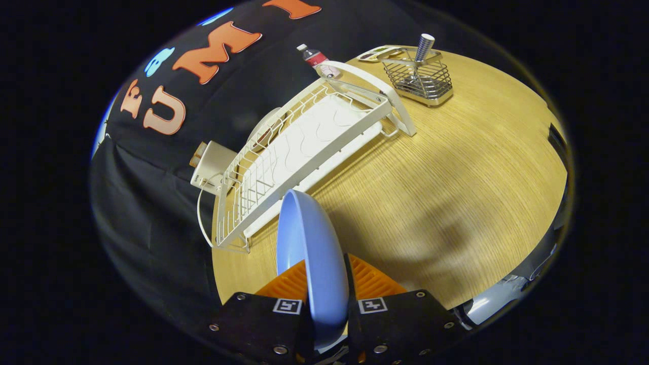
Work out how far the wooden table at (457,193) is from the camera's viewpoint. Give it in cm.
14 centimeters
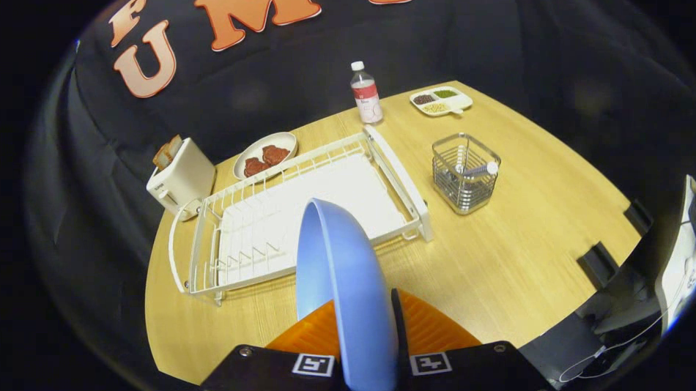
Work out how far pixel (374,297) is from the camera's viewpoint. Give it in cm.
9 centimeters
